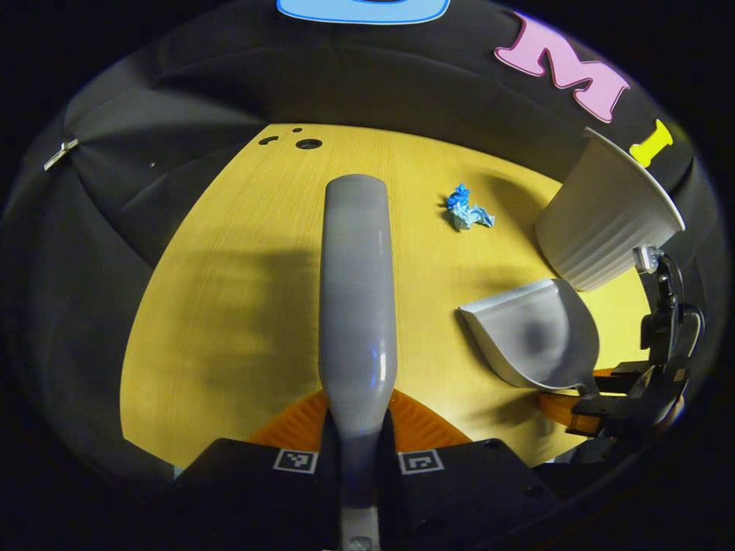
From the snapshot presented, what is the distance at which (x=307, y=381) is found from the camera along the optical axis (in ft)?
0.656

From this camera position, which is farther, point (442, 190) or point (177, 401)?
point (442, 190)

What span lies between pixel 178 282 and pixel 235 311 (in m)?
0.096

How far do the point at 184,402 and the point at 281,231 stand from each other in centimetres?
25.5

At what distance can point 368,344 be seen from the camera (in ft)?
0.328

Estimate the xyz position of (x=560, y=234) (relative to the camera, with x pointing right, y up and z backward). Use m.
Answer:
(0.287, 0.071, -0.277)

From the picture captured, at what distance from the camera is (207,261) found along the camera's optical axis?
9.90 inches

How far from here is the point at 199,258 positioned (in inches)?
9.93

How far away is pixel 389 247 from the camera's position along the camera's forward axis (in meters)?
0.123

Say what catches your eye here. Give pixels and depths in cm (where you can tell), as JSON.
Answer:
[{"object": "crumpled paper", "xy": [466, 214], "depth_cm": 33.4}, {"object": "dustpan", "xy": [536, 337], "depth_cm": 25.1}, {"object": "broom", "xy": [357, 291], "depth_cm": 10.8}, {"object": "bin", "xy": [605, 218]}, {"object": "table", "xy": [237, 307], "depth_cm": 22.8}]

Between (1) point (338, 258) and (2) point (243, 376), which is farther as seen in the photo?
(2) point (243, 376)

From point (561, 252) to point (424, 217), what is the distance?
22.7cm

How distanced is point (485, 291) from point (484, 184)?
28.4cm

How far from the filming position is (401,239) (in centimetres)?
30.7

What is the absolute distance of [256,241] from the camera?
0.909ft

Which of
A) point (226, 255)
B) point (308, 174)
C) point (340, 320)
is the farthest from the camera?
point (308, 174)

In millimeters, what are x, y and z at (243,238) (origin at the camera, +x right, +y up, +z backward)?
(-156, 54, -276)

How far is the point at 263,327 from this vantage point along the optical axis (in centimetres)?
22.1
